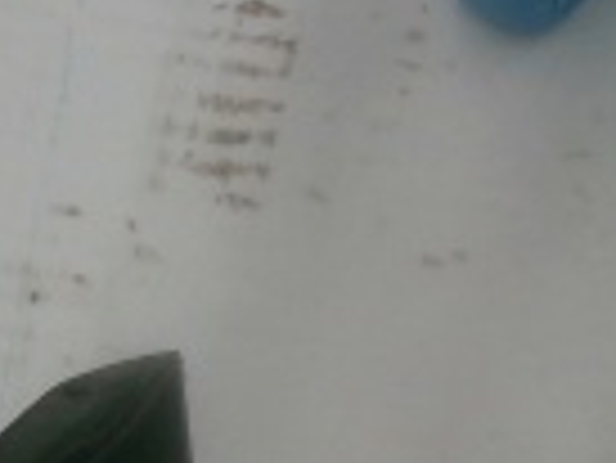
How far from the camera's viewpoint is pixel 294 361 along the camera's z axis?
13.10 inches

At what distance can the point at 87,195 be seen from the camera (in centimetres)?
35.8

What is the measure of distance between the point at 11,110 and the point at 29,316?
0.238 feet

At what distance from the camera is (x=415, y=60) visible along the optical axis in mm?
338

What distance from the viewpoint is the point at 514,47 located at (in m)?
0.33

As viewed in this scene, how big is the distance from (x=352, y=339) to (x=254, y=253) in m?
0.04

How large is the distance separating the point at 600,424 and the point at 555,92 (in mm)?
112

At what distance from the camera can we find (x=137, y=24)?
362 millimetres

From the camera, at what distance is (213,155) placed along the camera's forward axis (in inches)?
13.75

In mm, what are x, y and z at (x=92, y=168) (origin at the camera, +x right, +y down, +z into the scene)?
(-72, -20, 359)

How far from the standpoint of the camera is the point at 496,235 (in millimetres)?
323

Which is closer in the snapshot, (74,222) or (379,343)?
(379,343)

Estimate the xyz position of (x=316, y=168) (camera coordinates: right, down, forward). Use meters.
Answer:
(0.004, -0.021, 0.340)

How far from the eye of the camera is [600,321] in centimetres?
31.1

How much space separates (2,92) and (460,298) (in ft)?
0.58

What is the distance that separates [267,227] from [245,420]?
0.07 metres

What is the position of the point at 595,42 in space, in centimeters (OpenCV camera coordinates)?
(9.7, -6.3, 32.4)

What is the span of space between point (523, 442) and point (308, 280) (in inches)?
3.57

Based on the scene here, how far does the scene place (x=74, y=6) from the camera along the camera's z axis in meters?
0.37
